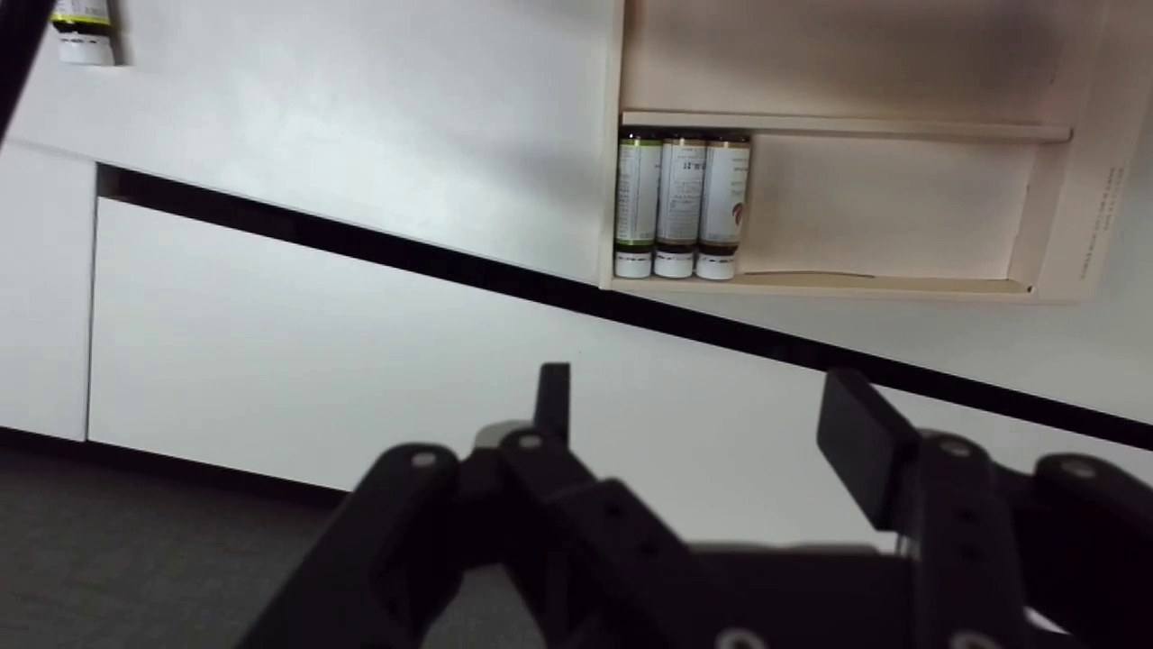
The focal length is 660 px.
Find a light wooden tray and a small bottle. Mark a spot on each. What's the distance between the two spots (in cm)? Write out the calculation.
Light wooden tray: at (942, 114), depth ≈ 37.0 cm
Small bottle: at (730, 150), depth ≈ 34.6 cm
Difference across the image ≈ 12.6 cm
Depth difference = 37.0 - 34.6 = 2.4 cm
Distance = √(difference across the image² + depth difference²) = √(12.6² + 2.4²) = 12.8 cm
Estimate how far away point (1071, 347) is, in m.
0.42
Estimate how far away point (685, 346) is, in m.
0.41
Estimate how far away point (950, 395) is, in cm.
43.1
